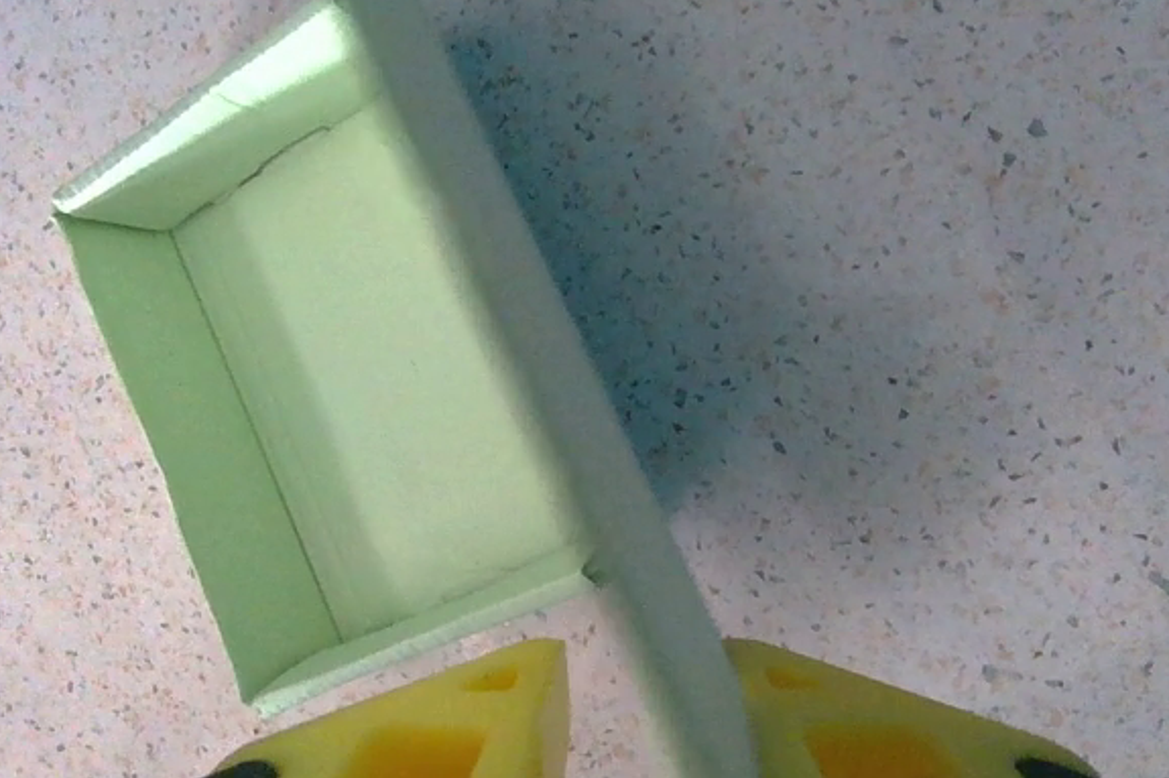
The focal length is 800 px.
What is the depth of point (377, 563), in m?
0.236
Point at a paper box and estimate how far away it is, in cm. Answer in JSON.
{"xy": [368, 397], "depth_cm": 23.3}
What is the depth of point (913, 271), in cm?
19.2
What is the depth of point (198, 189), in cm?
23.2
